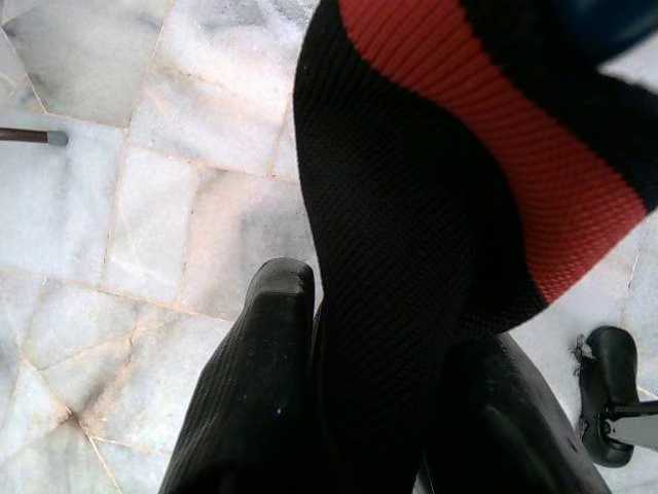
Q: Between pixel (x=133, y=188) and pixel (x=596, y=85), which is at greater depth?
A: Pixel (x=133, y=188)
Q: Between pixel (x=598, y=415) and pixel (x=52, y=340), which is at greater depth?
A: Pixel (x=52, y=340)
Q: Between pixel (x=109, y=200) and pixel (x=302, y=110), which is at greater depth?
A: Pixel (x=109, y=200)
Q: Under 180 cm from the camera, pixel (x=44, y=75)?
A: Yes
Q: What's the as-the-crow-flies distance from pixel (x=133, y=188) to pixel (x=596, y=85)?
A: 79.1 cm
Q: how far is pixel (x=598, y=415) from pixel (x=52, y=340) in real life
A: 88.9 cm
